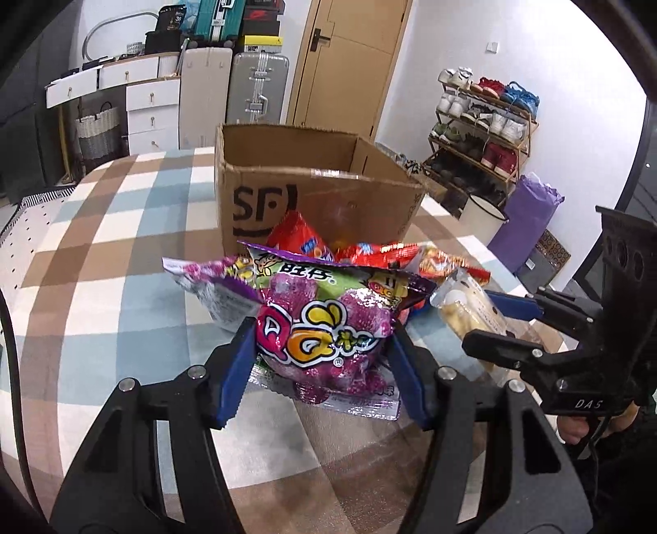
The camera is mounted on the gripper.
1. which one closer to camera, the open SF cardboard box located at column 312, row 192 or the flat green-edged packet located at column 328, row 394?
the flat green-edged packet
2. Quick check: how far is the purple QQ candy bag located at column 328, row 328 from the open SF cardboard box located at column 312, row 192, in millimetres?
132 mm
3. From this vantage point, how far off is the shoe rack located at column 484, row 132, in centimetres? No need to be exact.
115 cm
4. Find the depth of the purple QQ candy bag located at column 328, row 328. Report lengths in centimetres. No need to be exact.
10 cm
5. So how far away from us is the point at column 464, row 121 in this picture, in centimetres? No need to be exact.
123 cm
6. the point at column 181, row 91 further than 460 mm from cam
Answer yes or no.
yes
